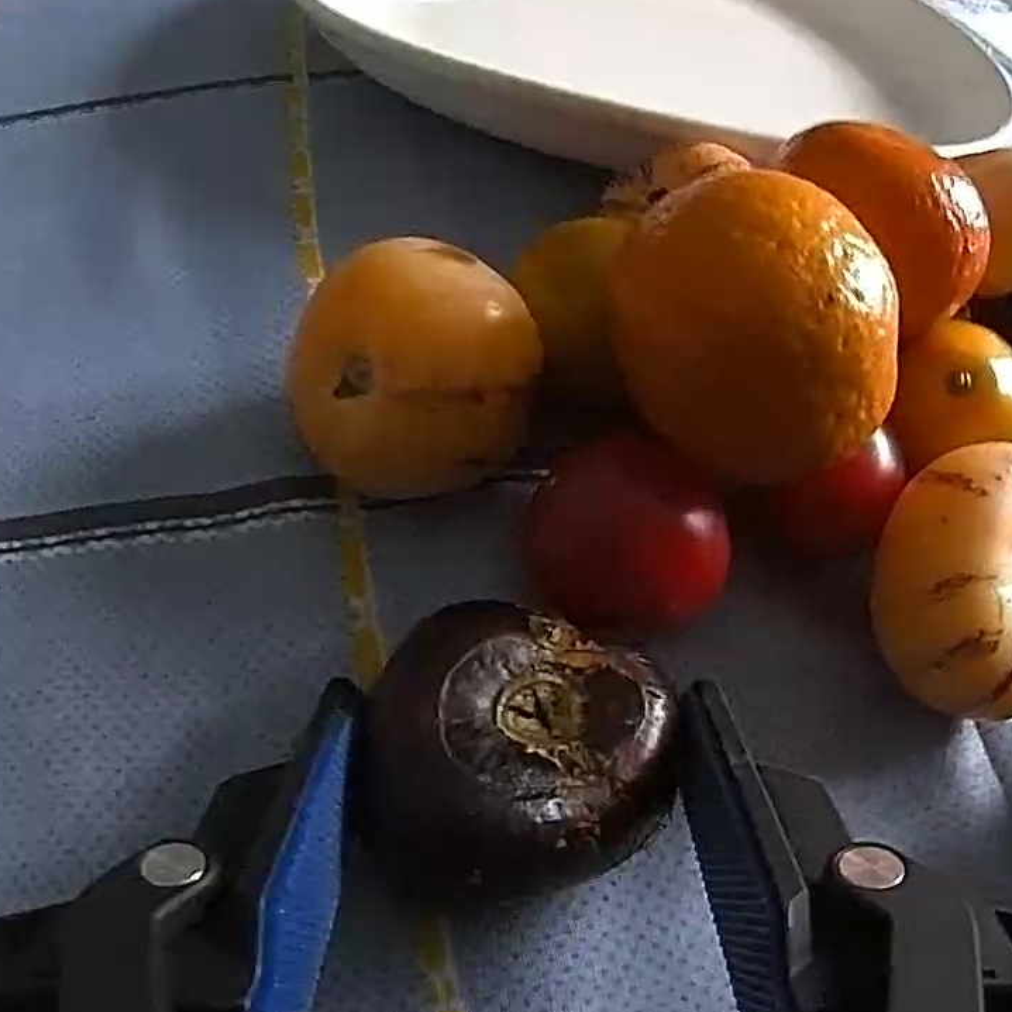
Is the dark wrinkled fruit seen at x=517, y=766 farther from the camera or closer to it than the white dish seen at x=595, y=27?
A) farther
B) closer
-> B)
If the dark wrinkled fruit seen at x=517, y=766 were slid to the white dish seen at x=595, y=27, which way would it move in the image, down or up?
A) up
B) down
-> A)
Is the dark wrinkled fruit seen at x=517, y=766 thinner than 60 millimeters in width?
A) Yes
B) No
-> A)
